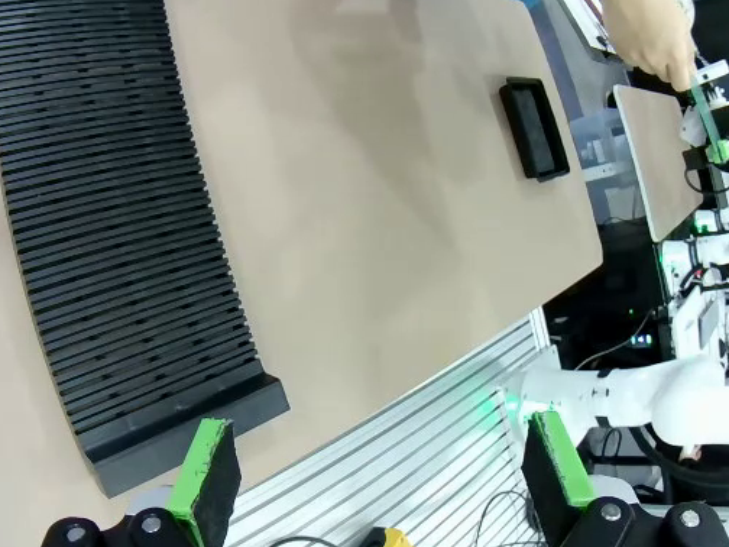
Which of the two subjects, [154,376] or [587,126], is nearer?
[154,376]

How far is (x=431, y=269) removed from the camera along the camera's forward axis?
0.672 metres

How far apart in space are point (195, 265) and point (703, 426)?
2.576ft

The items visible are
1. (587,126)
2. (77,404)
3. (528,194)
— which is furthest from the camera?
(587,126)

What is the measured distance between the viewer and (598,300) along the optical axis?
226.6 cm

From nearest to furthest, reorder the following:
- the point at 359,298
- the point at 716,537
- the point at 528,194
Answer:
the point at 716,537 < the point at 359,298 < the point at 528,194

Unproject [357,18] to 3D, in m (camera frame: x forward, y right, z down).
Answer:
(0.650, -0.011, -0.343)

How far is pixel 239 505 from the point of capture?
0.603 m

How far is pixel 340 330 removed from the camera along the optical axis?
560mm

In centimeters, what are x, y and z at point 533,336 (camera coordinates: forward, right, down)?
(107.9, 36.0, 13.5)

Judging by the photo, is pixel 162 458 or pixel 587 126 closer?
pixel 162 458

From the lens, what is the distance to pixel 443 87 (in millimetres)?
748

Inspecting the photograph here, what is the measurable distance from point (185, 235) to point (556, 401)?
793 mm

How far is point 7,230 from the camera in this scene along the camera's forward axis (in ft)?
1.121

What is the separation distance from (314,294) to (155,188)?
200mm

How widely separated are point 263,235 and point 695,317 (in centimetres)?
212.3

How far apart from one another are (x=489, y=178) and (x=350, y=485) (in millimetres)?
509

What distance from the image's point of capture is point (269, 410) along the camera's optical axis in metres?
0.435

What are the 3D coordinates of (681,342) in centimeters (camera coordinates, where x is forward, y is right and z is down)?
(179.8, 125.0, 26.9)

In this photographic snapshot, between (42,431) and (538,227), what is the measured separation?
31.18 inches

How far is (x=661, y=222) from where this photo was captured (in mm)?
1825

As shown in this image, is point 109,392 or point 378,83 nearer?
point 109,392

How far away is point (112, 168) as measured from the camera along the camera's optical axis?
395 mm
